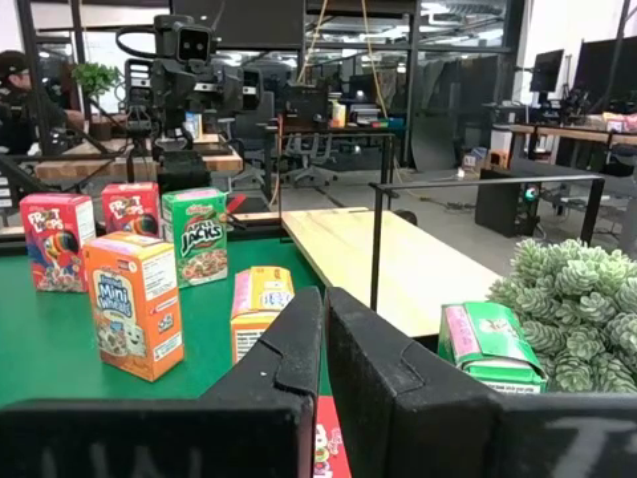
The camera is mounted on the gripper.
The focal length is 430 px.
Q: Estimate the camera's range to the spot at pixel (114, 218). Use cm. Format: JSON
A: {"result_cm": 58.3}
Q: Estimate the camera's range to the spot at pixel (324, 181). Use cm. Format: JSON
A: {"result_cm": 503.0}
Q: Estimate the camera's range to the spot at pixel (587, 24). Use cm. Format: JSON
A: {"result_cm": 386.4}
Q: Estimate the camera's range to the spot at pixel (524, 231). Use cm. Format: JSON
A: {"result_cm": 340.5}
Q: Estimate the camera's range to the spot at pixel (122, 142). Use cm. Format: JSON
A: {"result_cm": 216.0}
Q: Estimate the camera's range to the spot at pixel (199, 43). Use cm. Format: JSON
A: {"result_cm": 56.8}
